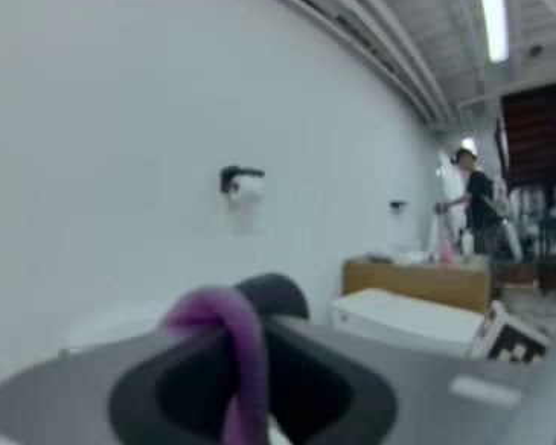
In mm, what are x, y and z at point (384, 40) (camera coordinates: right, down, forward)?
(1013, -1585, 1639)

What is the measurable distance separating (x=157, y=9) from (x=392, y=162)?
2244 mm

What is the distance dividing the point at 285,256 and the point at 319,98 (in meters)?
1.040

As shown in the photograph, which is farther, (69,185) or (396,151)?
(396,151)

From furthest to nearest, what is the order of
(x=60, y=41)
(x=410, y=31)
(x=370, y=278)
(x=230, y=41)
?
(x=410, y=31) > (x=370, y=278) > (x=230, y=41) > (x=60, y=41)

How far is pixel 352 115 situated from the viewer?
5.502ft

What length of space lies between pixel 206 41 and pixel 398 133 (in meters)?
2.289

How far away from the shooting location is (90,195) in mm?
578

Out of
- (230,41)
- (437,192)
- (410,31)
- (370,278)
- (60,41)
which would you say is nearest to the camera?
(60,41)

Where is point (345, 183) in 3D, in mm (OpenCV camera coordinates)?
(455, -257, 1526)

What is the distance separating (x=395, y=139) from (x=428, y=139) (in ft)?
6.126

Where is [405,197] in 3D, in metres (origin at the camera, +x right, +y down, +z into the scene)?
(1.392, -0.253, 2.374)

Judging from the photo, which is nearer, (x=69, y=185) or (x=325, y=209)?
(x=69, y=185)

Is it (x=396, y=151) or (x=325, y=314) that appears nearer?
(x=325, y=314)

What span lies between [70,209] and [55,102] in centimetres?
36.9

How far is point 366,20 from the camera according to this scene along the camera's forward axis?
4.682ft

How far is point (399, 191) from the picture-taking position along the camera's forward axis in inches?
88.48

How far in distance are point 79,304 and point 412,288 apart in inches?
57.77

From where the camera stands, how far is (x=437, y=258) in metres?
1.301

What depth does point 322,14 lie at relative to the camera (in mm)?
1361

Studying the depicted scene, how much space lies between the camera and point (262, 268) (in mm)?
1043

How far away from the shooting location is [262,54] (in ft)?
3.538

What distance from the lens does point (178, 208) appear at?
0.787m
